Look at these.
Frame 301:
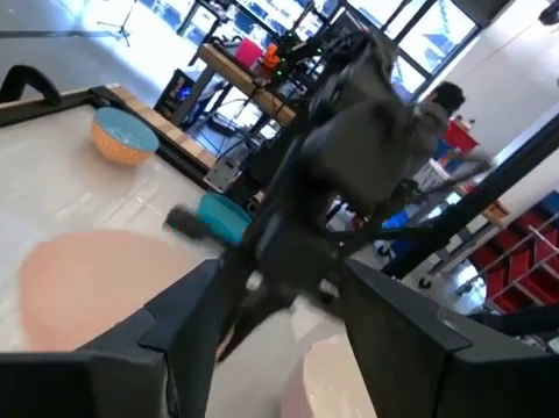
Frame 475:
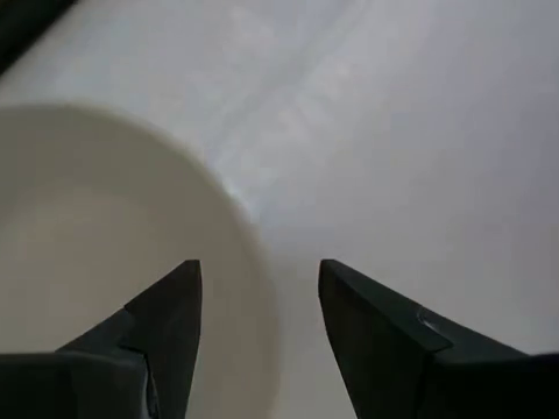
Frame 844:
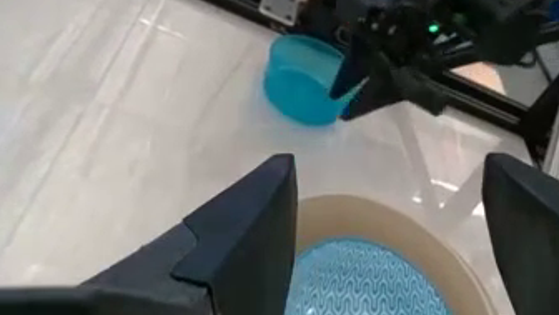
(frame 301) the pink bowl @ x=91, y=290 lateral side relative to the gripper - left
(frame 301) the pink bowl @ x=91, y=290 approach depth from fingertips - 286 mm
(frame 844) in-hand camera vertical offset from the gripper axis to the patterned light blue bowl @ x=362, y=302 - down by 191 mm
